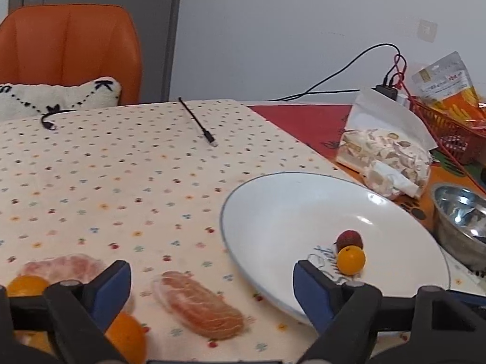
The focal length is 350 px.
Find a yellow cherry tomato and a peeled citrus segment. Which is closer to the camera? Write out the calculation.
Yellow cherry tomato: pixel (351, 260), depth ≈ 27.3 cm
Peeled citrus segment: pixel (199, 305), depth ≈ 22.0 cm
Compare the depths: 22.0 < 27.3
Closer to the camera: peeled citrus segment
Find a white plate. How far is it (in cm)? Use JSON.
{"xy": [279, 218], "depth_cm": 33.4}
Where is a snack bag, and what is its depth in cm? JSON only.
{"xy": [383, 152], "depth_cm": 45.3}
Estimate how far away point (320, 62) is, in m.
1.064
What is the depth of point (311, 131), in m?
0.611
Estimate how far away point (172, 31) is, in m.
1.808
